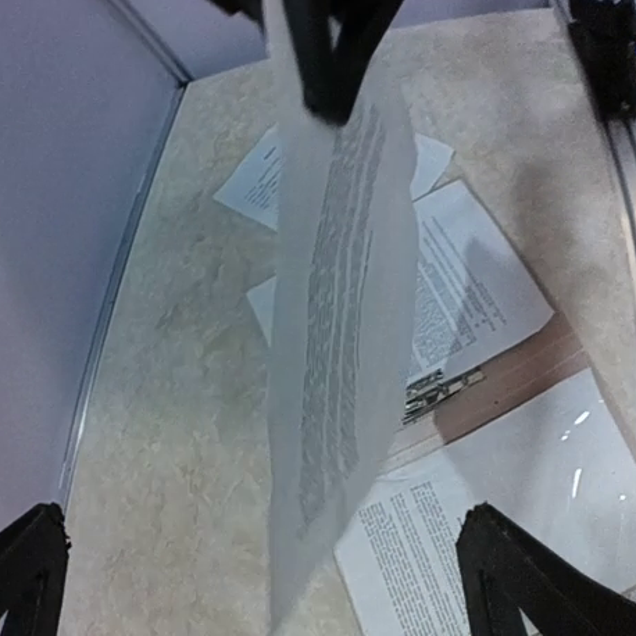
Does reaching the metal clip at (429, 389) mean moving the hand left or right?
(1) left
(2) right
2
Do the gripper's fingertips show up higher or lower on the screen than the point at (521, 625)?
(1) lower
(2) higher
2
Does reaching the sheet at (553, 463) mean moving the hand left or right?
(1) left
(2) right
2
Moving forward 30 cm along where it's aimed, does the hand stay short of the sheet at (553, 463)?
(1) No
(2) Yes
1
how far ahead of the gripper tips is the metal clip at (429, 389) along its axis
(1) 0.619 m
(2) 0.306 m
2
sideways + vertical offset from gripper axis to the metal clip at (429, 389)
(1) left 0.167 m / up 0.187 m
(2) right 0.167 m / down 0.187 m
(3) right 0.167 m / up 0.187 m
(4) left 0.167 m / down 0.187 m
2
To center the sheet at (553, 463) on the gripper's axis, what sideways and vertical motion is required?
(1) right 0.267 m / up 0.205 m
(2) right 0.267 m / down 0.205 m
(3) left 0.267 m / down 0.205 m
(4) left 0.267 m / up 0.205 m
2
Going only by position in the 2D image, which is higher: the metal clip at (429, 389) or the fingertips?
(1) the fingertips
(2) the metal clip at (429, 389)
2
